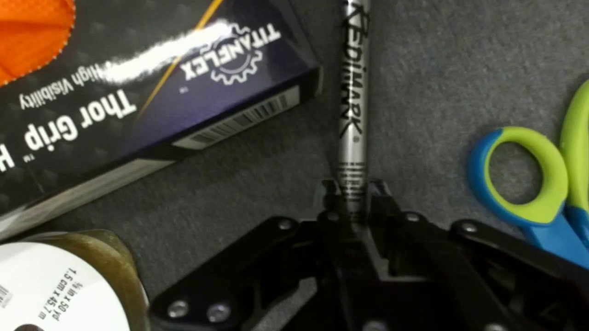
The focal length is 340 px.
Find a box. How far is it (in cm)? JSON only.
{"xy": [154, 85], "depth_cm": 11.7}
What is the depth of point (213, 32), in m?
0.116
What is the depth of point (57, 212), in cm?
15.9
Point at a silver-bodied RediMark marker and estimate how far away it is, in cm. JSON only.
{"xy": [346, 167], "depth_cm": 16.1}
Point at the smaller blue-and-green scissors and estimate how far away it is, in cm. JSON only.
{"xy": [555, 229], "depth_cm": 16.5}
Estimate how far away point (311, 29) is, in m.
0.173
